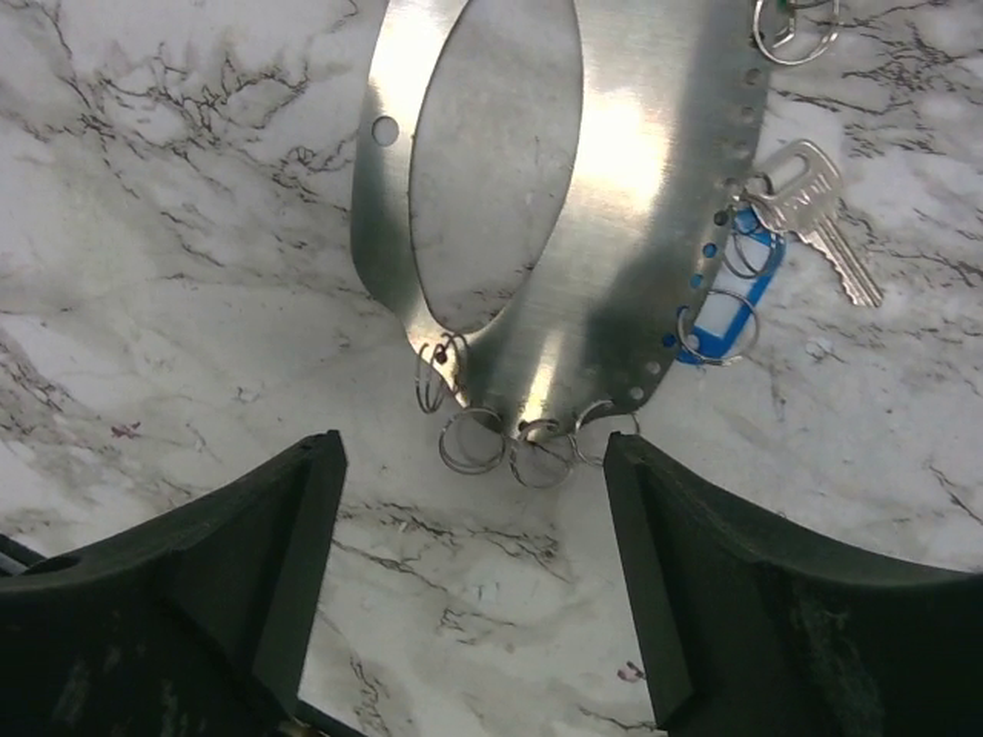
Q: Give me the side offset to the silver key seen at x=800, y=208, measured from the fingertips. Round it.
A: 9 cm right
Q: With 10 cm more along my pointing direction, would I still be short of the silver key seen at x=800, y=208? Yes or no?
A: No
